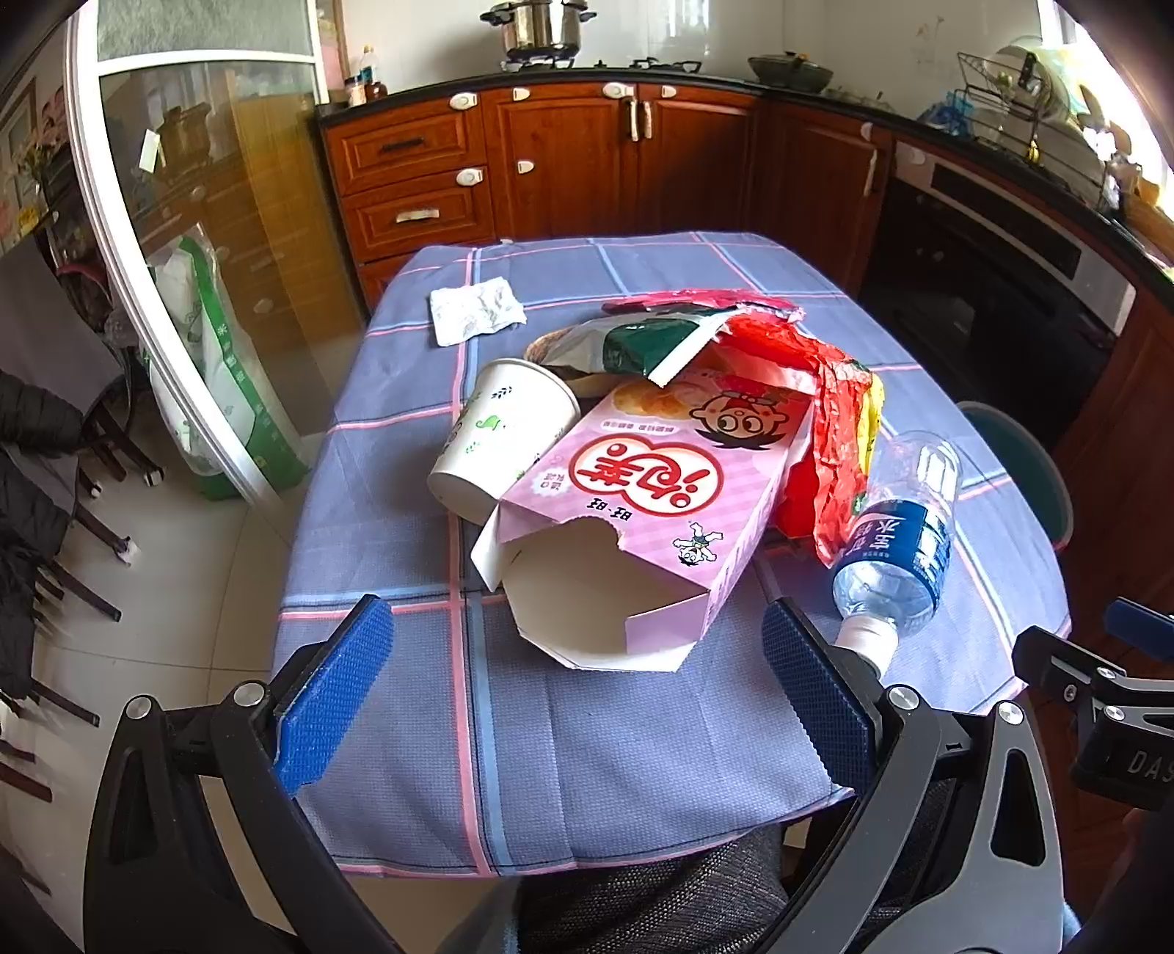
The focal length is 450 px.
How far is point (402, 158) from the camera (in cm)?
89.8
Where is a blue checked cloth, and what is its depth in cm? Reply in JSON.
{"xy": [588, 771], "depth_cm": 17.7}
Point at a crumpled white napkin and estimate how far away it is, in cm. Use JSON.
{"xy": [478, 312], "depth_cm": 43.3}
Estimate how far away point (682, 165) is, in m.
1.02
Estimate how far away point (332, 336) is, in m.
1.06
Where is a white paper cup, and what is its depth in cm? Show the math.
Location: (500, 434)
Edges: (436, 498), (550, 372)
Apparent size = √((550 − 436)² + (498 − 372)²) = 170 px
True size ≈ 9.9 cm
Distance from the camera = focal length × true size / apparent size = 450 × 9.9 / 170 = 26.2 cm
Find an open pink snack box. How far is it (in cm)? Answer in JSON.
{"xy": [646, 500], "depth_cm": 20.1}
